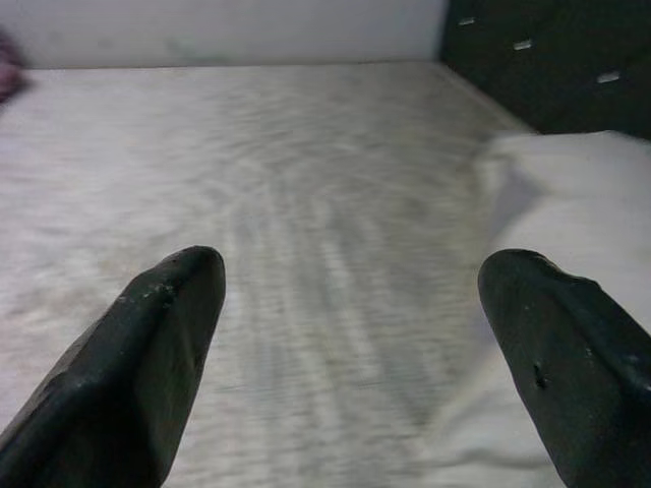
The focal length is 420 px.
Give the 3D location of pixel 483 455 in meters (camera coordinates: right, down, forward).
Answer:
(0.140, 0.190, 0.367)

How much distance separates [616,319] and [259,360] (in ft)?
1.46

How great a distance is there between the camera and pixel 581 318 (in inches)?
2.62

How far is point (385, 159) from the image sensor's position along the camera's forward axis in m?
0.85

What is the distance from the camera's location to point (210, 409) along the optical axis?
1.408 feet

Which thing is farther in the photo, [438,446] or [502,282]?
[438,446]

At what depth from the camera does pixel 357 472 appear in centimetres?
38.9

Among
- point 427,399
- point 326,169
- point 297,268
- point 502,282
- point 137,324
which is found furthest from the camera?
point 326,169

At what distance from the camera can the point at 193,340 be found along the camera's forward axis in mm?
83

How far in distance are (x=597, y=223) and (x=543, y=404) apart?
45.4cm

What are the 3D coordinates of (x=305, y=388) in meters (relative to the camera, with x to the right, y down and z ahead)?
(-0.024, 0.159, 0.452)

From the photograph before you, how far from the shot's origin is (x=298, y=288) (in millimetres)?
566

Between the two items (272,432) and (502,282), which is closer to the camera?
(502,282)

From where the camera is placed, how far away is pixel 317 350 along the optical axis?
0.49 metres

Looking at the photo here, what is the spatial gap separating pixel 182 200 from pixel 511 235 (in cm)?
51.9

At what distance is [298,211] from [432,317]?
287 mm

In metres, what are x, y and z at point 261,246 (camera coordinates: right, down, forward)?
(-0.099, 0.004, 0.626)

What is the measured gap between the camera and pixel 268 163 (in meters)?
0.82

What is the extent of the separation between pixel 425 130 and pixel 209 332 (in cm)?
93.7

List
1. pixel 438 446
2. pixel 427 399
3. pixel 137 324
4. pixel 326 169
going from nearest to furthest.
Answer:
pixel 137 324 → pixel 438 446 → pixel 427 399 → pixel 326 169

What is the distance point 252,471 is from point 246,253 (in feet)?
1.00

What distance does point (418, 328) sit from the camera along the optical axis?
0.52 meters

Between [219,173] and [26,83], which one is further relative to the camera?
[26,83]
